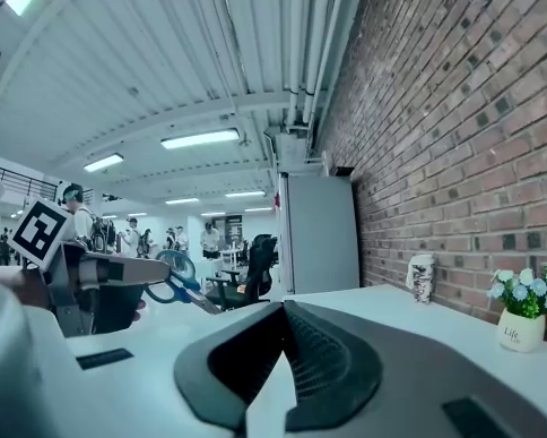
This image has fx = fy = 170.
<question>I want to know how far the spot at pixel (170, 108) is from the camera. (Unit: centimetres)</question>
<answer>201 centimetres.</answer>
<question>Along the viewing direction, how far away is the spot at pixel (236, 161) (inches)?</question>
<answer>145 inches.</answer>
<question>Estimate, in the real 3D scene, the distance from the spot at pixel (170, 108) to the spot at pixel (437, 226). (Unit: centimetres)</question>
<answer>306 centimetres.</answer>
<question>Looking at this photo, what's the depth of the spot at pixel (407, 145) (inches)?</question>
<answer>24 inches.</answer>
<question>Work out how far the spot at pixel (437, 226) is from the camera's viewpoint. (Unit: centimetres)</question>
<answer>48 centimetres.</answer>
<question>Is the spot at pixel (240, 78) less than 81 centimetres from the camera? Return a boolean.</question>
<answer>False</answer>
